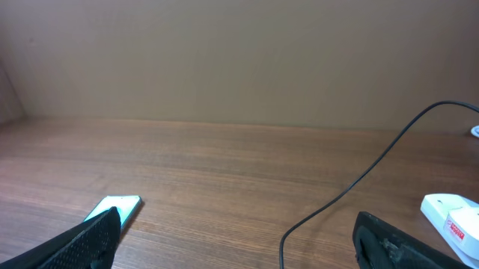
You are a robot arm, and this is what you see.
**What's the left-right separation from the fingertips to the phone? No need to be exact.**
left: 173mm

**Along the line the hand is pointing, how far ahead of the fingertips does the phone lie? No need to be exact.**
226mm

